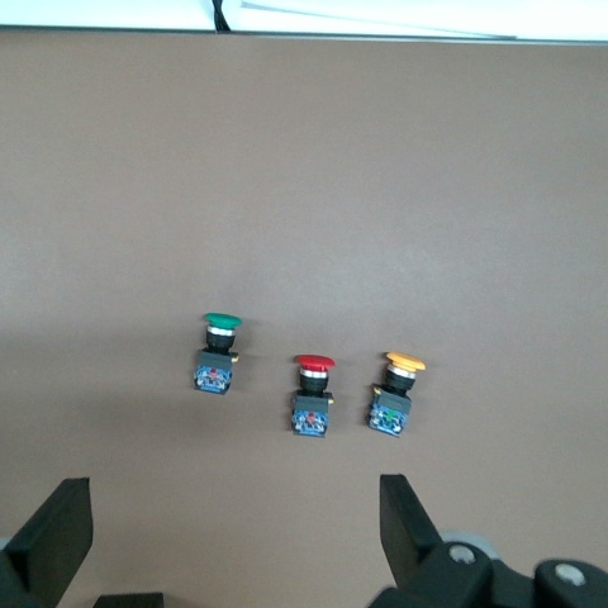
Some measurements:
If the hand keeps moving straight where it points, how far until the fingertips are level with the red-capped button? I need it in cm.
For the fingertips to be even with the red-capped button, the arm must advance 32.6 centimetres.

Tell me if the red-capped button is further right than the fingers. Return a boolean.
True

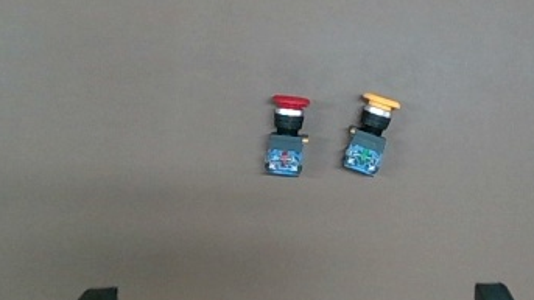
If the hand keeps moving straight where it points, how far until the fingertips are level with the red-capped button? I need it in cm.
For the fingertips to be even with the red-capped button, the arm must advance 43.2 centimetres.

Tell me if the red-capped button is further right than the fingers. Return a boolean.
False

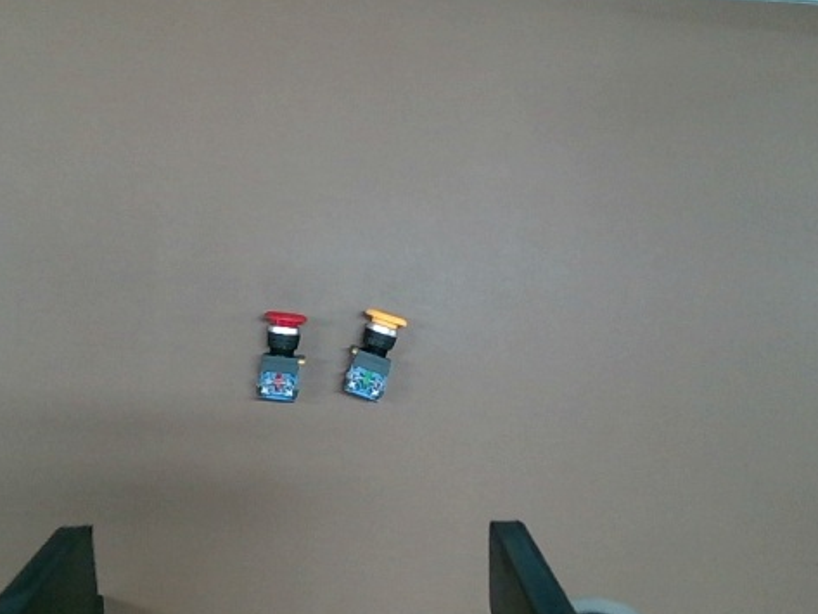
If the hand keeps moving straight where it points, how far until the fingertips are level with the red-capped button? I need it in cm.
For the fingertips to be even with the red-capped button, the arm must advance 43.2 centimetres.

Tell me if the red-capped button is further right than the fingers. Return a boolean.
False

